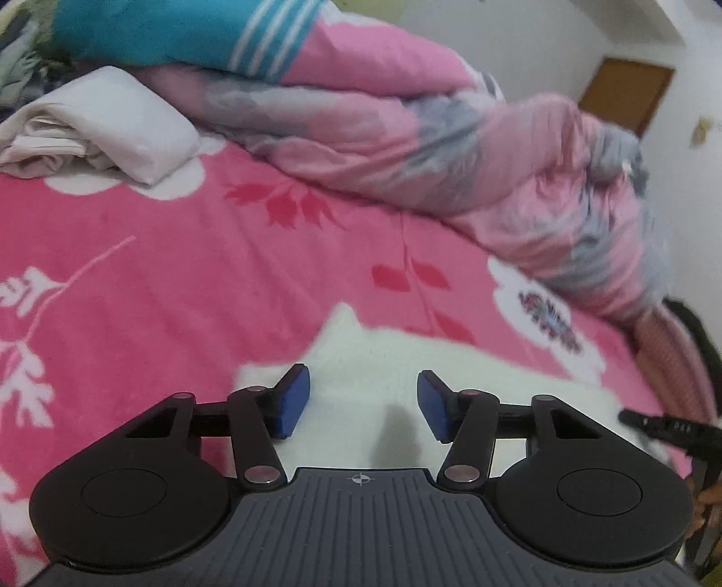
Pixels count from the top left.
Checking the spot at pixel 323,572 against the pink flowered bedspread near 181,271, the farther from the camera turns out to be the pink flowered bedspread near 181,271.
The white fluffy garment near 474,370 lies at roughly twenty-one centimetres from the camera.
The spot at pixel 420,135 is at a depth of forty-one centimetres.
The spot at pixel 539,362 lies at roughly thirty-three centimetres from the camera.
